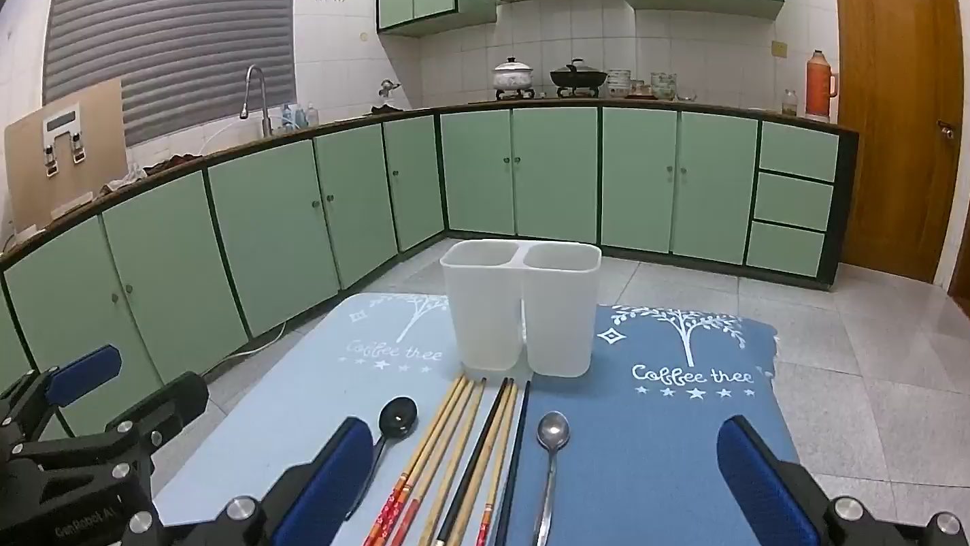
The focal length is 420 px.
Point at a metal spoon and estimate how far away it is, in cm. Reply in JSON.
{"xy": [553, 430], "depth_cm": 34.8}
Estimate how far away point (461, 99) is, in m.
2.54
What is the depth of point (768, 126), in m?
1.48
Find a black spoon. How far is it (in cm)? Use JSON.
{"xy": [398, 414], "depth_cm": 35.6}
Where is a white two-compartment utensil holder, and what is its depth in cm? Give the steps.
Position in the image: (493, 276)
Endpoints: (449, 299), (595, 311)
Apparent size = sqrt((595 - 449)**2 + (311 - 299)**2) = 146 px
Real size ~ 14.1 cm
Distance = focal length * real size / apparent size = 420 * 14.1 / 146 = 40.6 cm
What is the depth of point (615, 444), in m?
0.34
